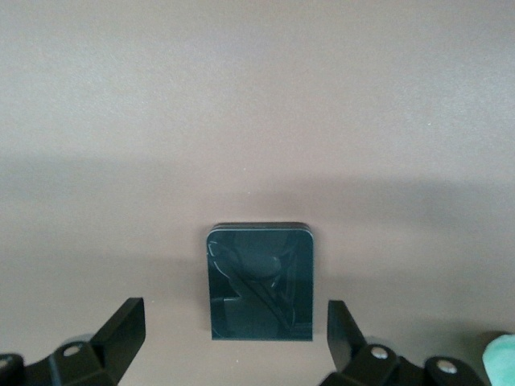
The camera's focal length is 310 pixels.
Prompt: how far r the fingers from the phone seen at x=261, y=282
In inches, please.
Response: 1.9 inches

